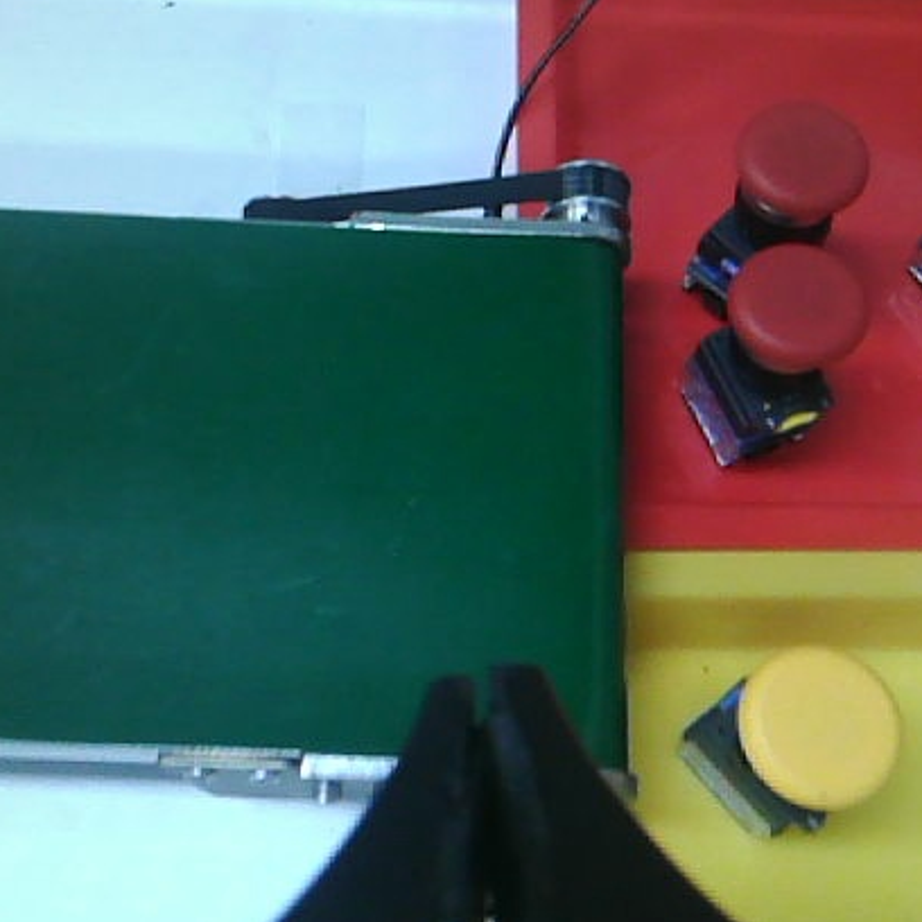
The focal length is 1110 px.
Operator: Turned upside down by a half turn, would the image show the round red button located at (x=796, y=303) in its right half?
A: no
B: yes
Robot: A
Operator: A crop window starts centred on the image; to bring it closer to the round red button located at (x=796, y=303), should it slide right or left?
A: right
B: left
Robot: A
